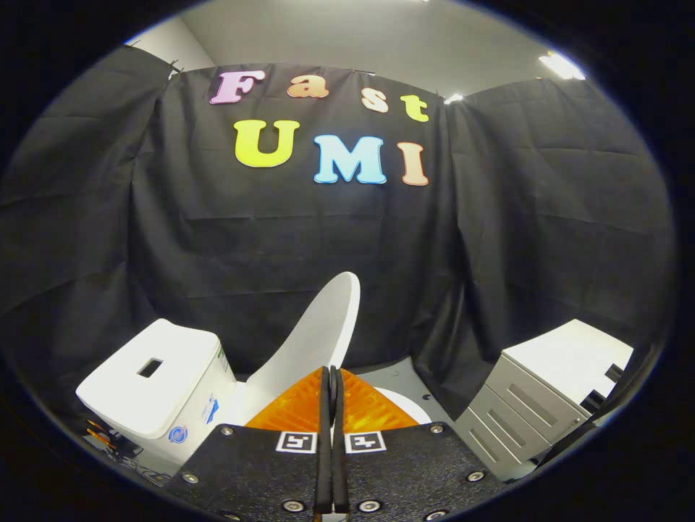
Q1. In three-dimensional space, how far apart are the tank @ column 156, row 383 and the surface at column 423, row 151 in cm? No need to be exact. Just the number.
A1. 161

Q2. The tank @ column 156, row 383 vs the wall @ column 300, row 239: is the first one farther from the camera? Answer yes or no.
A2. no

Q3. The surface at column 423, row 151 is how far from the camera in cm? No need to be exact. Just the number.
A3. 124

